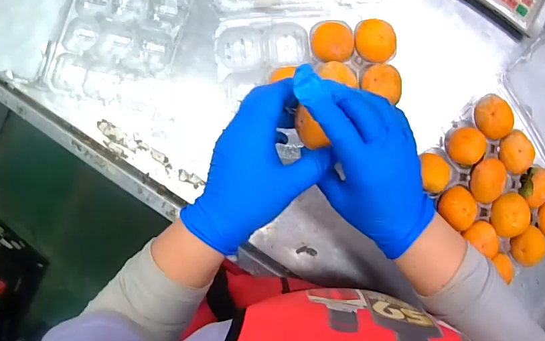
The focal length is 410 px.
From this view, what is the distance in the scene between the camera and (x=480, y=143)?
448mm

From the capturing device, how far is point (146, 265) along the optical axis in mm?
326

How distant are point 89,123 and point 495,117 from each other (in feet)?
1.68

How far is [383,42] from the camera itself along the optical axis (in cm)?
44.4

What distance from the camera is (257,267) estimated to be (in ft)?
1.59

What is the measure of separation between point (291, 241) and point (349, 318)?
0.23 m

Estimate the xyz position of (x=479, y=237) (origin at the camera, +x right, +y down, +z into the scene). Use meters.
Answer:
(0.250, 0.073, 0.444)

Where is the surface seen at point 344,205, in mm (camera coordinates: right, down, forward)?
(60, 28, 339)

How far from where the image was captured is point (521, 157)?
434 millimetres

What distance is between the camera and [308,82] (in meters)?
0.30

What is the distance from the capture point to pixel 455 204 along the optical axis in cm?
45.0

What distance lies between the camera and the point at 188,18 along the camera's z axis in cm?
48.1

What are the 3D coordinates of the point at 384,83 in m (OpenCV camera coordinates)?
(0.127, -0.096, 0.443)

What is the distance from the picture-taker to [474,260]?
0.33m
